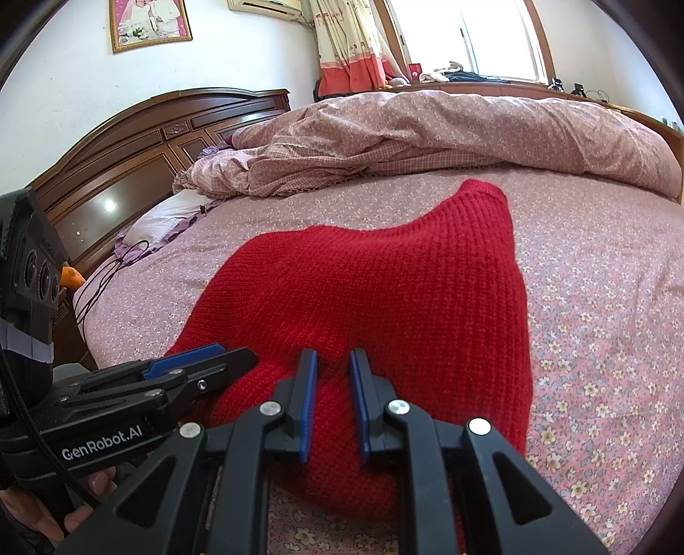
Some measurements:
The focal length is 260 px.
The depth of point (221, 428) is 7.0 centimeters.
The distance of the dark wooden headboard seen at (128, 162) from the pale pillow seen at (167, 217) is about 57.4 centimeters.
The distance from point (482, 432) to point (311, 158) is 59.8 centimeters.
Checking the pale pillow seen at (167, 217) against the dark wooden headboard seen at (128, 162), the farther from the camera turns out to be the dark wooden headboard.
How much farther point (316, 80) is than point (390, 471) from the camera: 189.7 centimeters.
